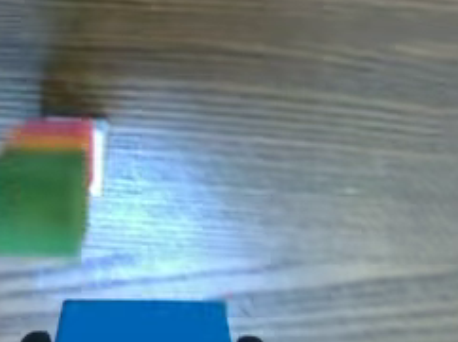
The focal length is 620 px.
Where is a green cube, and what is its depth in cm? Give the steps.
Position in the image: (35, 180)
Endpoints: (35, 150), (35, 256)
Span in the image = 256 - 150 = 106 px
Real span: about 3.3 cm
Depth = focal length * real span / span in the image = 620 * 3.3 / 106 = 19.3 cm
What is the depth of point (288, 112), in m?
0.261
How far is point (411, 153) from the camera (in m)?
0.264
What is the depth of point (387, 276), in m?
0.277
